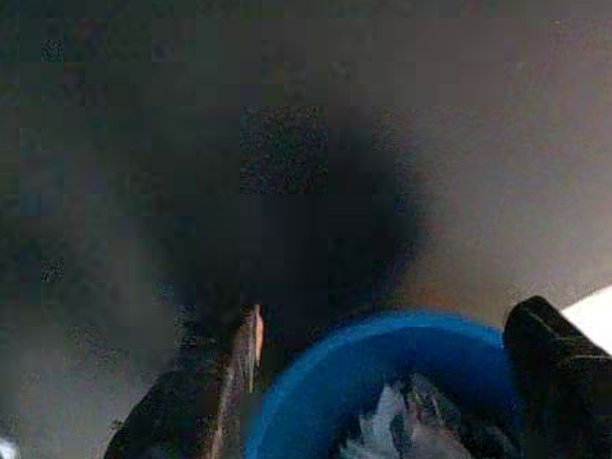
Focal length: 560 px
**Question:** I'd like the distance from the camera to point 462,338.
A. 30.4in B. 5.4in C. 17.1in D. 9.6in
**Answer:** C.

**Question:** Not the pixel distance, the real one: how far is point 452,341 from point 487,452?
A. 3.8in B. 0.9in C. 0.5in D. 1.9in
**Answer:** A.

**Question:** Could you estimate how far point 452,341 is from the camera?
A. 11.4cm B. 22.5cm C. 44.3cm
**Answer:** C.

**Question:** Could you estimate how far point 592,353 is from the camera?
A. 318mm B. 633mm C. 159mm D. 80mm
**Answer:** D.

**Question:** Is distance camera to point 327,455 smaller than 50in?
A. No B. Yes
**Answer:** B.

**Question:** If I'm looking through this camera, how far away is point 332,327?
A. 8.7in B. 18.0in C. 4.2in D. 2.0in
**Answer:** B.

